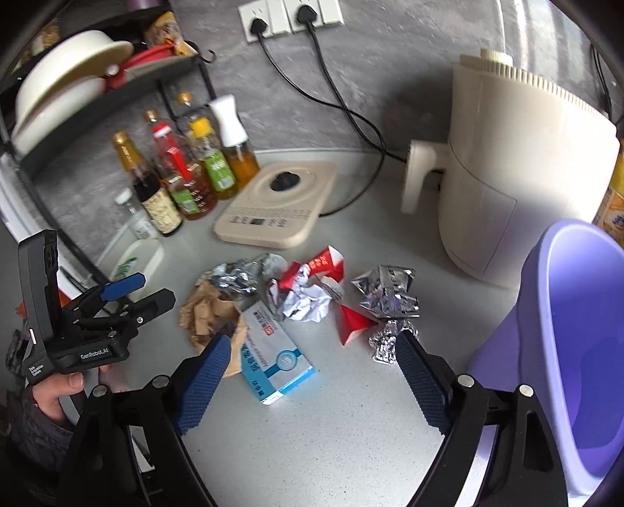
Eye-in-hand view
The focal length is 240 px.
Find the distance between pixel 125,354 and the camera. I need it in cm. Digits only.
12.5

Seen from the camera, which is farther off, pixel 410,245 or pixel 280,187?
pixel 280,187

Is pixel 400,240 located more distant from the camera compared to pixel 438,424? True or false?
True.

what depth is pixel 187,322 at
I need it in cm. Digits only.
26.1

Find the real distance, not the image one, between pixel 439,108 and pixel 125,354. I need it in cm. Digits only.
49.8

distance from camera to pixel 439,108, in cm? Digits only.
28.7

